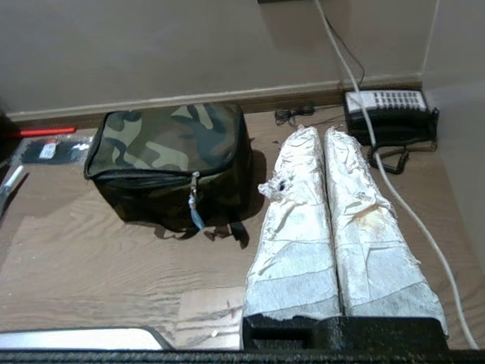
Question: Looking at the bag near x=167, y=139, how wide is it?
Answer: 33.5 cm

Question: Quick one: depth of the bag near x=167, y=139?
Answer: 76.4 cm

